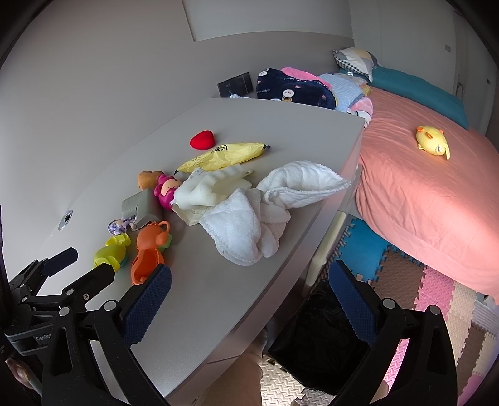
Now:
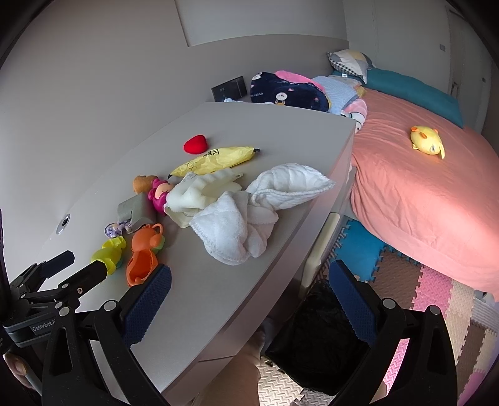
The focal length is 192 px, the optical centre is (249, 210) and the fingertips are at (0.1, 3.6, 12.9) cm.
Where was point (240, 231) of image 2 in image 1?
[255, 230]
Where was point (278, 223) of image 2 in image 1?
[290, 222]
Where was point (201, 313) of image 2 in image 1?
[212, 315]
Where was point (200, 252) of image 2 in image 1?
[210, 252]
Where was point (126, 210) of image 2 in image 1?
[130, 206]
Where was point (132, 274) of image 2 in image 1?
[137, 273]
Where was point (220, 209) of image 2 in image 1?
[232, 207]
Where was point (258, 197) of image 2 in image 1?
[271, 195]
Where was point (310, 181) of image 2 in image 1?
[323, 180]
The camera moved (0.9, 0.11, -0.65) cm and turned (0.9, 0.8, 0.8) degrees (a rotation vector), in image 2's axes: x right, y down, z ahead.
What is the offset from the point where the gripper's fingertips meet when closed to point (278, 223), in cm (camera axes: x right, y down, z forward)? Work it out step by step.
Match in image 1: (290, 222)
Lens distortion: small
Without the rotation = (290, 222) rotated by (-0.9, -0.8, -0.8) degrees = (287, 224)
Parallax in x = 287 − 278 = 9 px, too small to triangulate
Depth ≈ 20.9 cm
Right of the camera = (x − centre x) × depth / focal length = (278 − 249) × 20.9 / 192 = 3.2 cm
Down from the camera = (y − centre y) × depth / focal length = (223 − 210) × 20.9 / 192 = 1.4 cm
From the fingertips = (right, down, depth) − fingertips = (3.2, 1.4, 20.9) − (0.1, 3.6, 12.9) = (3.1, -2.2, 8.0) cm
Between the fingers? no
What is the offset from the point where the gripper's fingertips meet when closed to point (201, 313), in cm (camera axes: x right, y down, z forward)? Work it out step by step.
Match in image 1: (212, 315)
Lens distortion: too large to triangulate
Depth ≈ 15.8 cm
Right of the camera ≈ -4.5 cm
Down from the camera ≈ 9.7 cm
From the fingertips = (right, down, depth) − fingertips = (-4.5, 9.7, 15.8) − (0.1, 3.6, 12.9) = (-4.6, 6.1, 2.9) cm
Between the fingers? no
